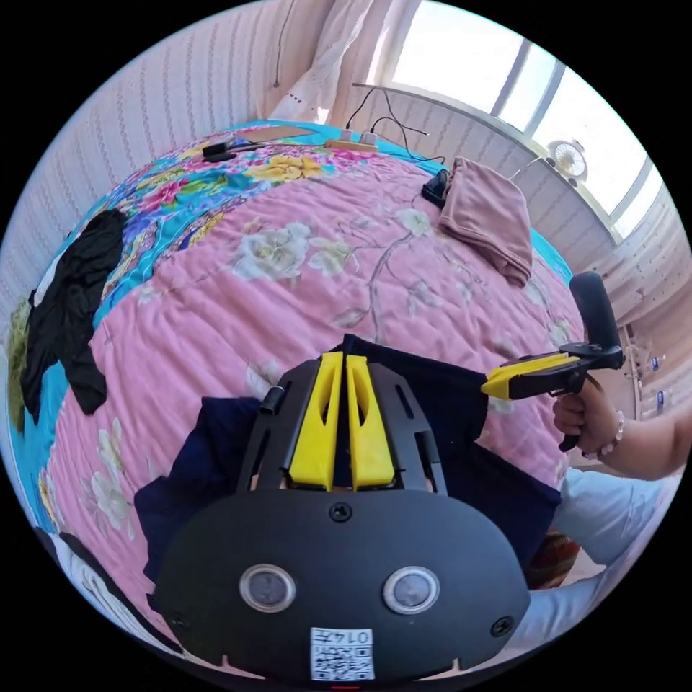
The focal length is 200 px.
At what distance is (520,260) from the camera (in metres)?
0.33

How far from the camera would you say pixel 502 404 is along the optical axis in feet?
0.74

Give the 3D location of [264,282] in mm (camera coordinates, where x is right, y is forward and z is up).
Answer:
(-107, 235, 87)

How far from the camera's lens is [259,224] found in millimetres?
277

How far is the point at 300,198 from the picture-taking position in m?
0.32

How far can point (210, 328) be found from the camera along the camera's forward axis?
0.669ft

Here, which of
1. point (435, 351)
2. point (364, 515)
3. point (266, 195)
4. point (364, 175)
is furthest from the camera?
point (364, 175)

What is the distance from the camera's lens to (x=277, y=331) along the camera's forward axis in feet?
0.72

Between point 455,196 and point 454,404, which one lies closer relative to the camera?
point 454,404

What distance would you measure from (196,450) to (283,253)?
263 mm

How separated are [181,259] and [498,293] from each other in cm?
56.9

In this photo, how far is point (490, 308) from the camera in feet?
0.97

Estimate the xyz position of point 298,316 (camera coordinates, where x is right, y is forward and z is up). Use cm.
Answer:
(-5.9, 23.0, 4.2)

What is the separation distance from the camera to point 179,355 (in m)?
0.18

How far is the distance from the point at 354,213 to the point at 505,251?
333mm

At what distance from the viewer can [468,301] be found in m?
0.29

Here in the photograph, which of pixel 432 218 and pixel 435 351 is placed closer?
pixel 435 351

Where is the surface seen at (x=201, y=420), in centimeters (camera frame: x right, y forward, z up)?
(-14.7, 16.3, -6.8)

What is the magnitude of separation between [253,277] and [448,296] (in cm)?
28.3

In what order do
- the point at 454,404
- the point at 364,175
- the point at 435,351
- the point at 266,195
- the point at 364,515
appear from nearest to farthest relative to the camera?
1. the point at 364,515
2. the point at 454,404
3. the point at 435,351
4. the point at 266,195
5. the point at 364,175

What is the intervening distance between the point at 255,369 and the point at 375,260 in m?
0.22

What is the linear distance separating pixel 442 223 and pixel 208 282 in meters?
0.43

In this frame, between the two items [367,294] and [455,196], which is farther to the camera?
[455,196]
